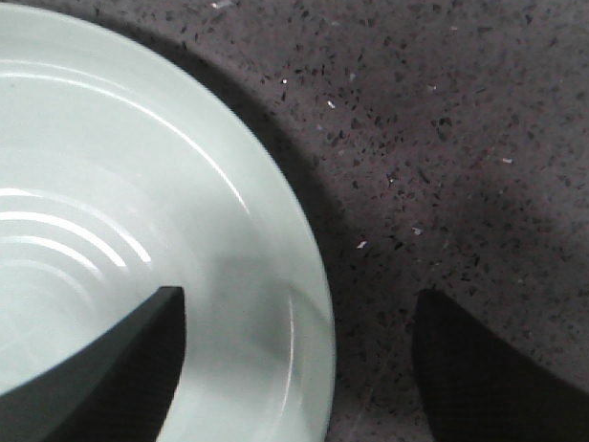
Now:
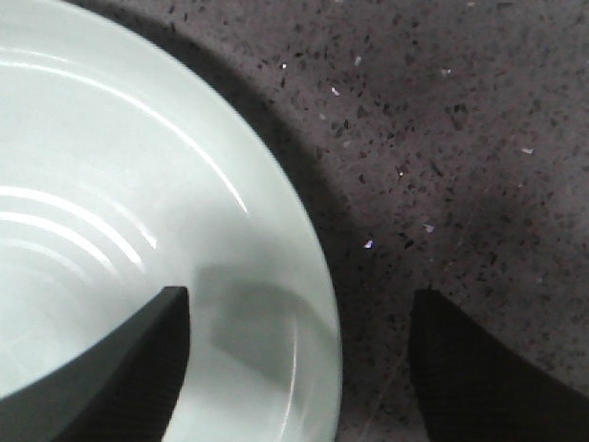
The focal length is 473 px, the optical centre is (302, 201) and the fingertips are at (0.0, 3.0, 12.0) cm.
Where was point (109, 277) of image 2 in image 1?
[119, 273]
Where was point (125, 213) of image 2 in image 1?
[135, 213]
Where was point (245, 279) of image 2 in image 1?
[246, 276]
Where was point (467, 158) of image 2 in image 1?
[451, 166]
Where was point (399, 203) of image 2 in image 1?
[389, 207]
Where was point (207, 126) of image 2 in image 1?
[213, 134]
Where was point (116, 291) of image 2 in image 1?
[125, 286]
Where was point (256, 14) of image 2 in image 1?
[260, 35]
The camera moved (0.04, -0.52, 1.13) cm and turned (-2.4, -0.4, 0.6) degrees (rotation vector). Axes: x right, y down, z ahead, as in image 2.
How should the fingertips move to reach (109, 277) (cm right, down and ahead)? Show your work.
Match in image 1: (119, 273)
Lens distortion: small
Corrected for the turn = (119, 273) rotated by (2.4, 0.4, -0.6) degrees = (124, 255)
Disparity in y = 255 - 277 = -22 px
Pixels from centre = 255 - 201 = 54 px
Depth = (focal length · move down - pixels from centre · move ahead) / disparity = (473 · (-0.52) - 54 · 1.13) / (-22) = (-245.96 - 61.02) / (-22) = -306.98 / (-22) = 14.0 cm
Right of the camera = (x - centre x) · depth / focal length = (109 - 302) · 14.0 / 473 = -5.7 cm
Down from the camera = (y - centre y) · depth / focal length = (277 - 201) · 14.0 / 473 = 2.2 cm
Offset = (right, down, depth) - fingertips = (-5.7, 2.2, 14.0) - (0.0, 3.0, 12.0) = (-5.7, -0.8, 2.0) cm
Is that point where the fingertips would close? no
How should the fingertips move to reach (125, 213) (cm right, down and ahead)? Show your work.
Match in image 1: (135, 213)
Lens distortion: small
Corrected for the turn = (135, 213) rotated by (2.4, 0.4, -0.6) degrees = (139, 195)
Disparity in y = 195 - 213 = -18 px
Pixels from centre = 195 - 201 = -6 px
Depth = (focal length · move down - pixels from centre · move ahead) / disparity = (473 · (-0.52) - (-6) · 1.13) / (-18) = (-245.96 - (-6.78)) / (-18) = -239.18 / (-18) = 13.3 cm
Right of the camera = (x - centre x) · depth / focal length = (125 - 302) · 13.3 / 473 = -5.0 cm
Down from the camera = (y - centre y) · depth / focal length = (213 - 201) · 13.3 / 473 = 0.3 cm
Offset = (right, down, depth) - fingertips = (-5.0, 0.3, 13.3) - (0.0, 3.0, 12.0) = (-5.0, -2.7, 1.3) cm
Is that point where the fingertips would close? no
